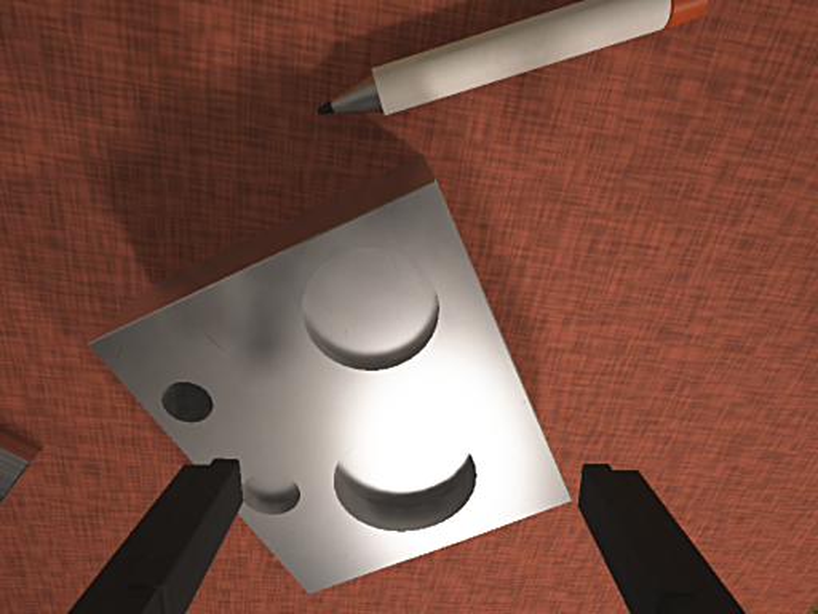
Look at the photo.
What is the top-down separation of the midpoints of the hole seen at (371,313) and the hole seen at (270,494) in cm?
About 7.7 cm
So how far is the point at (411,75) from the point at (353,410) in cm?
About 10.1 cm
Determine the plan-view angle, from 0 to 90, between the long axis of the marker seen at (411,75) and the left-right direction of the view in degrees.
About 16°
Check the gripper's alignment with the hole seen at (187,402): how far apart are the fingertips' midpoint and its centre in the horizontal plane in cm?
About 6.6 cm
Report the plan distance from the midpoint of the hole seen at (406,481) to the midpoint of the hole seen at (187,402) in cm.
About 7.5 cm
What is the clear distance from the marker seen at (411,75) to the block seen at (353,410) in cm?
About 1.5 cm
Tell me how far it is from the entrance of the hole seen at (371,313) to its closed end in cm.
About 0.4 cm
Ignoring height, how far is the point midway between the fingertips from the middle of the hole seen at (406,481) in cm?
About 3.3 cm
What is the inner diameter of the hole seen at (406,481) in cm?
About 4.9 cm
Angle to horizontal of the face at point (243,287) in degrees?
About 0°
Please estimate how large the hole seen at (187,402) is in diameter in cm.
About 1.5 cm
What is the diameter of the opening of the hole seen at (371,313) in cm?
About 3.9 cm
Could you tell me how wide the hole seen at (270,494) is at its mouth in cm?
About 2.0 cm
